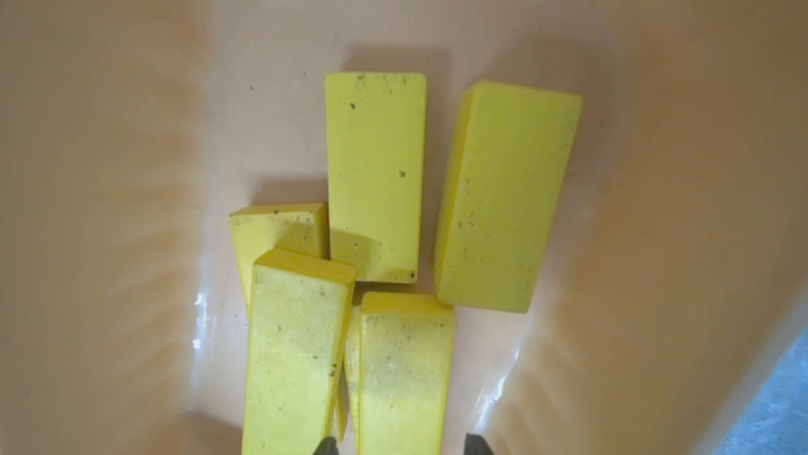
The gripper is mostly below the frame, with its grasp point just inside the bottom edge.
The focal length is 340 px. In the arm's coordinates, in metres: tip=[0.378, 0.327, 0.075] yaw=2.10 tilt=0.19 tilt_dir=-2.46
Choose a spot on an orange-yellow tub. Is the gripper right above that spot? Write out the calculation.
Orange-yellow tub: at (87, 198)
Where the gripper would land: (407, 401)
Error right in the picture ≈ -0.084 m
Error up in the picture ≈ 0.063 m
Picture right, in the arm's axes = (cos(yaw), sin(yaw)) = (cos(2.10), sin(2.10)) = (-0.505, 0.863)
Picture up, in the arm's axes = (-sin(yaw), cos(yaw)) = (-0.863, -0.505)
Move = error right × picture right + error up × picture up = -0.084 × (-0.505, 0.863) + 0.063 × (-0.863, -0.505) = (-0.012, -0.104) m
Target = tip + move = (0.378, 0.327) + (-0.012, -0.104) = (0.366, 0.223) m
Distance to move = √((-0.012)² + (-0.104)²) = 0.105 m
Lined up (within 0.02 m)? 0.105 ≥ 0.02, so no
